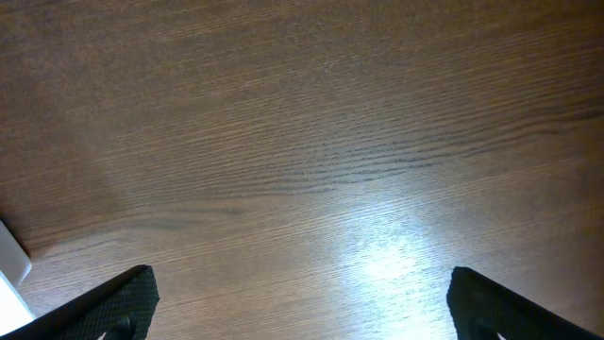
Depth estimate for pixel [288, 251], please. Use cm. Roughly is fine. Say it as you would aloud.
twenty-six centimetres

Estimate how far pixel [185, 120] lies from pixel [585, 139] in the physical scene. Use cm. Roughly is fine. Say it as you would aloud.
thirty-one centimetres

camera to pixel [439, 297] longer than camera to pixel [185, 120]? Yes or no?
yes

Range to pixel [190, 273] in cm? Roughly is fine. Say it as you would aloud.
twenty-six centimetres

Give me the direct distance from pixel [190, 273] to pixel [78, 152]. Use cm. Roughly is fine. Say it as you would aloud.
thirteen centimetres

